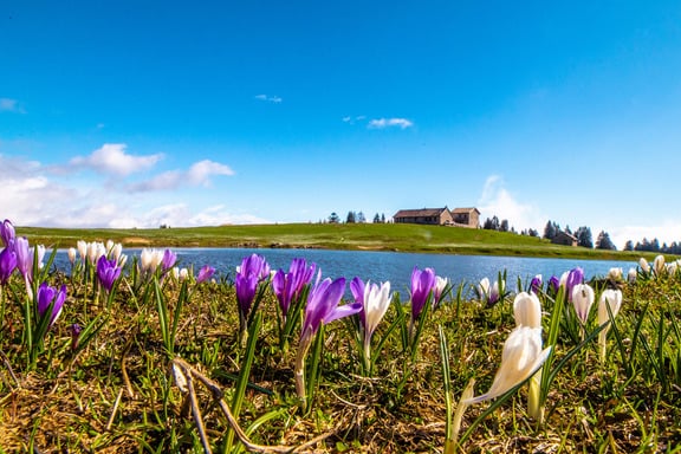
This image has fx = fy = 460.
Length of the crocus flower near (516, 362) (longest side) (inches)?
2 in.

